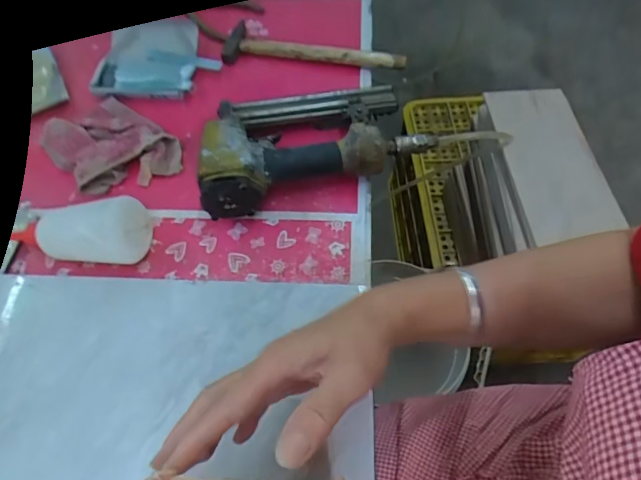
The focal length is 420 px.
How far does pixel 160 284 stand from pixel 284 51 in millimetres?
346

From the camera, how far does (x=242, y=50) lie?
59.2 centimetres

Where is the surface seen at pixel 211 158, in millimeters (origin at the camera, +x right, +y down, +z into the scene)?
(-108, -81, 418)

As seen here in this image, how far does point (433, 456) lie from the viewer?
1.328 feet

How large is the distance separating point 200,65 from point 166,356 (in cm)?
39.0

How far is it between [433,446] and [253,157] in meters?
0.33

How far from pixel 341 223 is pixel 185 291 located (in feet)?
0.56

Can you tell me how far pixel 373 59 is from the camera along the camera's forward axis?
0.56 meters

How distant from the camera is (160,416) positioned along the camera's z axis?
350 millimetres

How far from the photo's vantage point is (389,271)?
78.7cm

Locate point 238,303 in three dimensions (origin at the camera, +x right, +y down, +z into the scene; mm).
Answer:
(-77, 60, 397)

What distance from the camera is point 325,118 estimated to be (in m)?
0.49

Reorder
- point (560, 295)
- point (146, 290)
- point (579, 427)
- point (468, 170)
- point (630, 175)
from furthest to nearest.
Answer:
1. point (630, 175)
2. point (468, 170)
3. point (146, 290)
4. point (560, 295)
5. point (579, 427)

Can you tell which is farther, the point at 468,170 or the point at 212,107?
the point at 468,170

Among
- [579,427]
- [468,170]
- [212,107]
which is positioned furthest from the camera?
[468,170]

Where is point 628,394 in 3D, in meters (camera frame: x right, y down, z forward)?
(0.141, 0.071, 0.194)

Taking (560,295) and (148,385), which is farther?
(148,385)

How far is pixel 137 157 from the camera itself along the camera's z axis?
50.2cm

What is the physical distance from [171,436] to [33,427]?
0.16 m

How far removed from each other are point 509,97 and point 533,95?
0.157ft

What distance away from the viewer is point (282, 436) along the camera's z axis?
22.5 cm

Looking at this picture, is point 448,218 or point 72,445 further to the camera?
point 448,218

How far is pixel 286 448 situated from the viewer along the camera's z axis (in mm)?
223
